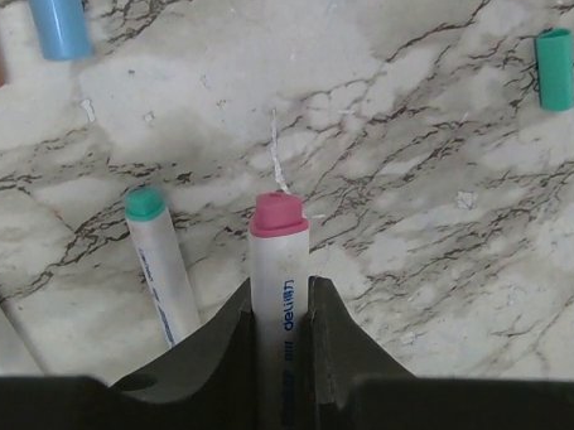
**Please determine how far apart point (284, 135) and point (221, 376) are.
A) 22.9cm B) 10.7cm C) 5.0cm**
B

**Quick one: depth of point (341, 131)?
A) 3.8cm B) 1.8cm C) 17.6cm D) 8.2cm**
C

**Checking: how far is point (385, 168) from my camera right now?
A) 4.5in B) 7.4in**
B

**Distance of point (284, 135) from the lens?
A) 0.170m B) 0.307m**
A

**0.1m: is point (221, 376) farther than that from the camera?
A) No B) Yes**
A

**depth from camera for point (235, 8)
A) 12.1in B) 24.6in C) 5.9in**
C

